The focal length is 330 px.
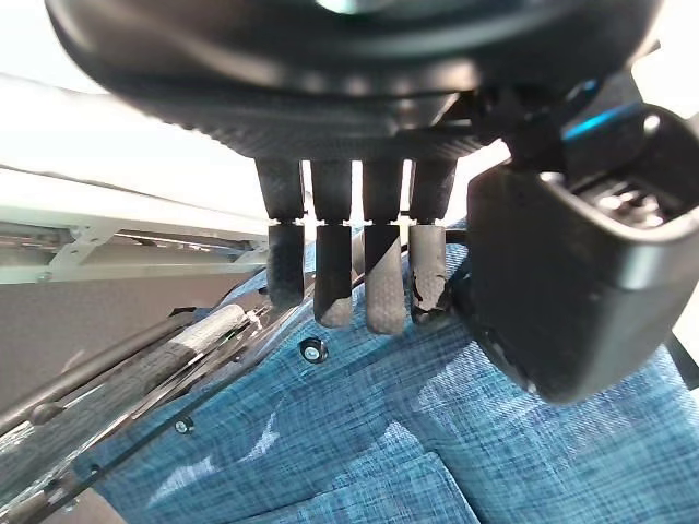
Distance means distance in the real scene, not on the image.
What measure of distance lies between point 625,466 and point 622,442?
13 millimetres

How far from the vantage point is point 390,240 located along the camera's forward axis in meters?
0.12

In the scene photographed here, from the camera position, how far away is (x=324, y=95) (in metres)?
0.05

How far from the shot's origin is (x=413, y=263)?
0.12 m

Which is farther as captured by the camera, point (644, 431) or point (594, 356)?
point (644, 431)

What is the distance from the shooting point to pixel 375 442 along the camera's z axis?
0.589ft

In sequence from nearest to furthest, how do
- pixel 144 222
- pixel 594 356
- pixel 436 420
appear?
pixel 594 356 < pixel 436 420 < pixel 144 222

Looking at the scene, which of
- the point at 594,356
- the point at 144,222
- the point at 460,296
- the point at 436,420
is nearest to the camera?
the point at 594,356

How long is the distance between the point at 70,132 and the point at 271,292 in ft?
0.69

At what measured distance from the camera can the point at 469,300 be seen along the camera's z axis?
0.348 ft

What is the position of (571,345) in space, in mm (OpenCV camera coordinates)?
(41, 14, 65)

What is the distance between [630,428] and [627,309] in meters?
0.12

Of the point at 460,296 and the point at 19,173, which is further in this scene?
the point at 19,173

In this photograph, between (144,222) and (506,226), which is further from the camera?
(144,222)

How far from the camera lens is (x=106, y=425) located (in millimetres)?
148

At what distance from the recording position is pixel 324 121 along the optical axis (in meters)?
0.06

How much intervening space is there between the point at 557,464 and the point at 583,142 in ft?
0.49

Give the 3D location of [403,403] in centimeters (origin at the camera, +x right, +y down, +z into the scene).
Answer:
(2.0, 6.6, 17.0)

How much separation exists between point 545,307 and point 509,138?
0.03 metres

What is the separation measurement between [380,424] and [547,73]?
0.553 ft

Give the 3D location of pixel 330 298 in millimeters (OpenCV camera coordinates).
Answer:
(-13, 9, 121)

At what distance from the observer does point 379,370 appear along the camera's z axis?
0.17 meters

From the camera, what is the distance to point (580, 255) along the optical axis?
0.06 metres
